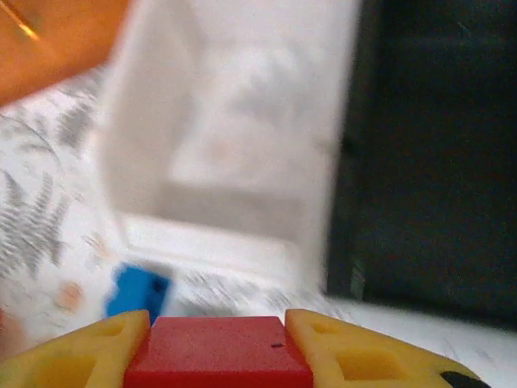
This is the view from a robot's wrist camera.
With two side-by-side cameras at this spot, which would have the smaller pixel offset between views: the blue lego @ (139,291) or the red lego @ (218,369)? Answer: the blue lego
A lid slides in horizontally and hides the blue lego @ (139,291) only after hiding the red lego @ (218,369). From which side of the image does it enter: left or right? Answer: right
